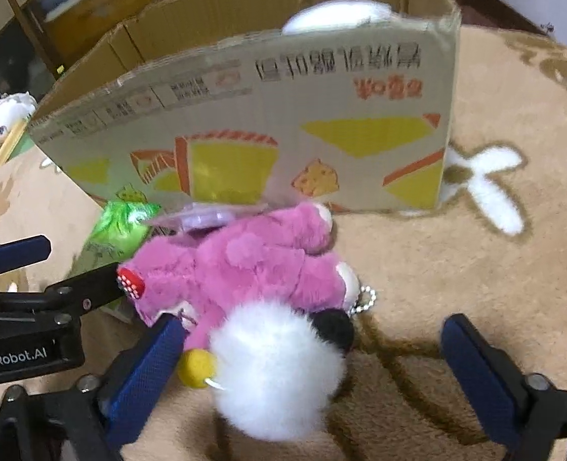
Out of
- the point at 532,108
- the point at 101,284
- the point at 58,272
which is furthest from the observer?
the point at 58,272

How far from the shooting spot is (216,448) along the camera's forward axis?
0.125 m

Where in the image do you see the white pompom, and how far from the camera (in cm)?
[277, 372], 9.4 cm

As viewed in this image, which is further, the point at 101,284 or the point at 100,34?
the point at 100,34

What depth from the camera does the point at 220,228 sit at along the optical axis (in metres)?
0.152

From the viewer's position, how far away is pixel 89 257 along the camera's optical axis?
172 mm

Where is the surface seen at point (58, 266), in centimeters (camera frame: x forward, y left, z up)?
(22.3, 20.0, -3.2)

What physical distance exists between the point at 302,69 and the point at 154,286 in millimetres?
110

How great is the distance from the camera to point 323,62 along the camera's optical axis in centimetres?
9.2

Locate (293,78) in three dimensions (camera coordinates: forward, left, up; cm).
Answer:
(10.0, -0.3, 5.3)

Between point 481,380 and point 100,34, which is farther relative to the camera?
point 100,34

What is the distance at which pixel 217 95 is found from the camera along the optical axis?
11.1 cm

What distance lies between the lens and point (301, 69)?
0.315ft

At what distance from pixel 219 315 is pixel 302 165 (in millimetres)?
79

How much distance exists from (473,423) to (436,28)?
0.504ft

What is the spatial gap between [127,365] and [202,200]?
0.407ft

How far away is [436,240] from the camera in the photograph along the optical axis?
0.148 meters

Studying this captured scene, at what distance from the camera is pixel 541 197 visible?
0.440 feet
